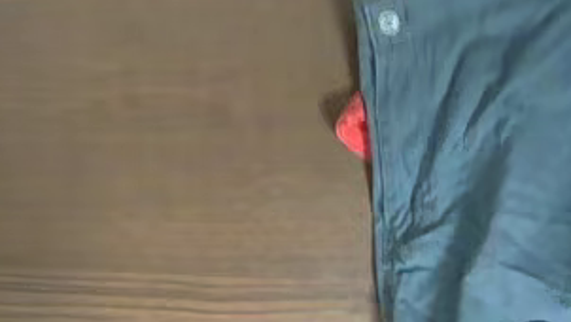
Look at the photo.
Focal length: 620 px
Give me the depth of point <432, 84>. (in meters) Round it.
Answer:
The depth is 0.46 meters.
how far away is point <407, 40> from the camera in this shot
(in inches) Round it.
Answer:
It's 18 inches away.
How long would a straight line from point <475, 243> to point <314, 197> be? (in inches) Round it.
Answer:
5 inches
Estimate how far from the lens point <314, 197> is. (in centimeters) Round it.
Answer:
It's roughly 49 centimeters from the lens.
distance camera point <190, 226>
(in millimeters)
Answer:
Around 488 millimeters.
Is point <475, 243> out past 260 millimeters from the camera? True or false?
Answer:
True
